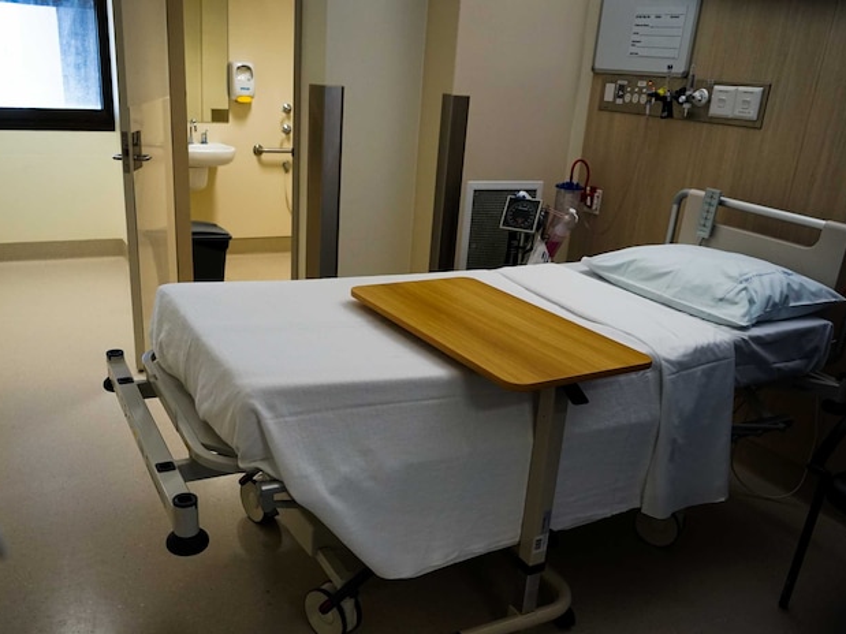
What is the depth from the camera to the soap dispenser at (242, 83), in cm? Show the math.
Edge pixels: (241, 61), (241, 104)
Physical size across the line of sight ≈ 28.2 cm
Size in the image = 104 - 61 = 43 px
Focal length ≈ 750 px
Distance from the camera = focal length × physical size / size in the image = 750 × 28.2 / 43 = 491.9 cm
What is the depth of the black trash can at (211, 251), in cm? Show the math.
Edge pixels: (211, 222), (211, 281)
Physical size across the line of sight ≈ 33.3 cm
Size in the image = 281 - 222 = 59 px
Distance from the camera = focal length × physical size / size in the image = 750 × 33.3 / 59 = 423.3 cm
